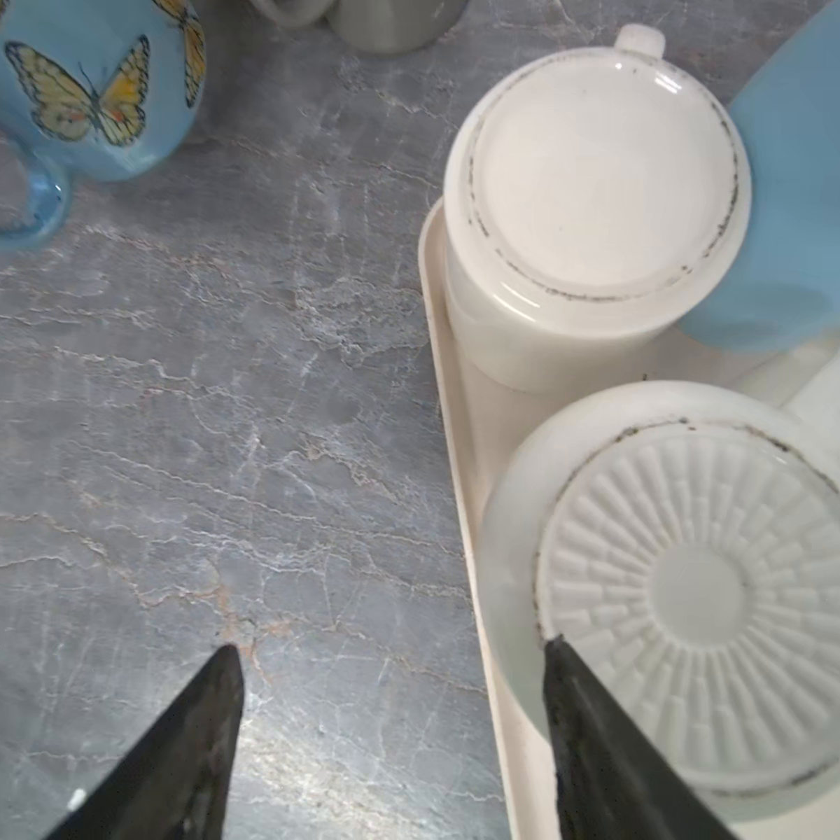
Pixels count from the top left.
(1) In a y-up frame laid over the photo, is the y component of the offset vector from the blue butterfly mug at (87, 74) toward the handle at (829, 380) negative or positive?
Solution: negative
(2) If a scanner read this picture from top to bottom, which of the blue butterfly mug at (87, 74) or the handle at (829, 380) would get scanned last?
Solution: the handle
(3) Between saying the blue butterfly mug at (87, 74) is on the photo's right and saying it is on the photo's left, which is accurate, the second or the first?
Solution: the second
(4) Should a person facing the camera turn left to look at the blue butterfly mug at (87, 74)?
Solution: no
